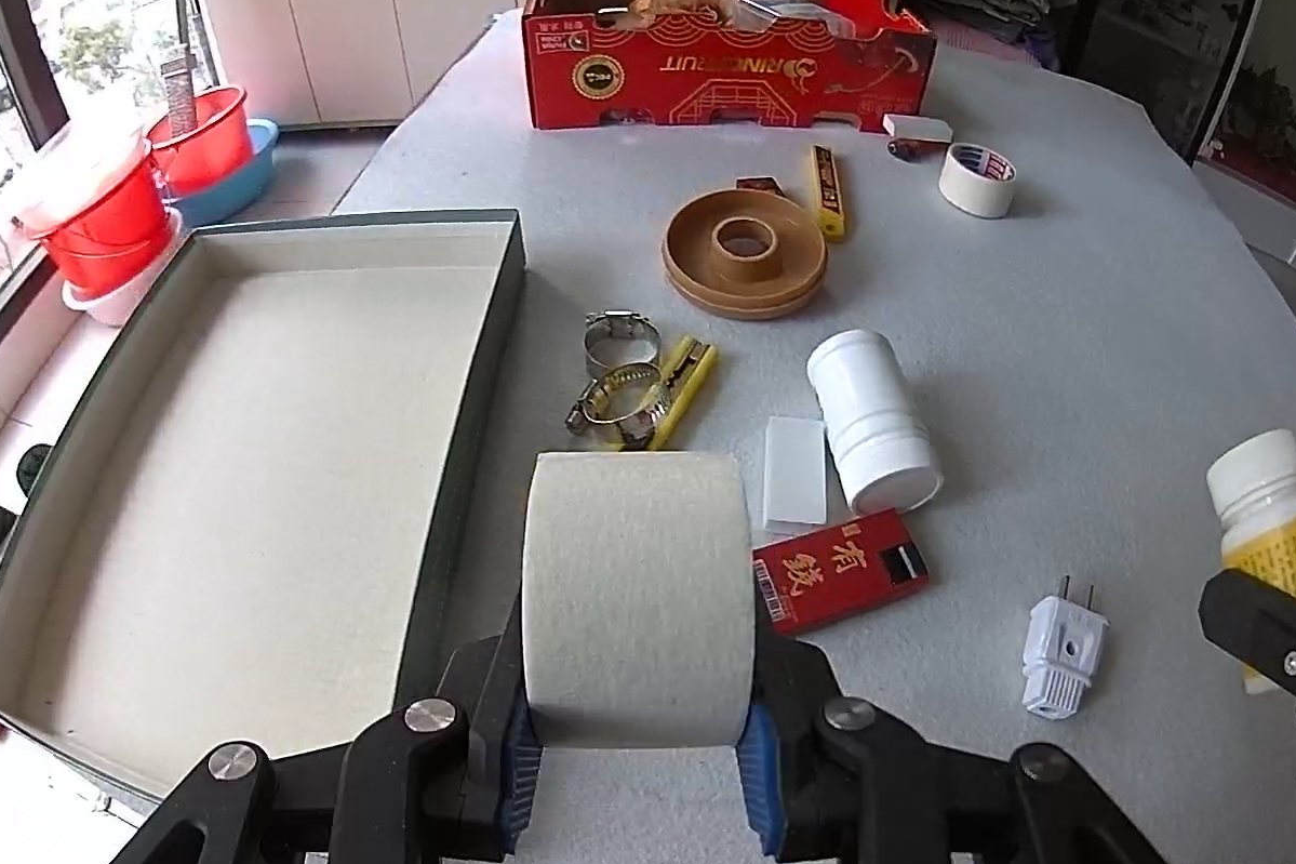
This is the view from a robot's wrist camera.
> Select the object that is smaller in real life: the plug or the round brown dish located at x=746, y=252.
plug
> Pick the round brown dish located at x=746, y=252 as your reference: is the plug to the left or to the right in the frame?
right
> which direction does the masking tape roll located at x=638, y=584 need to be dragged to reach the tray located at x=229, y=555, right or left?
left
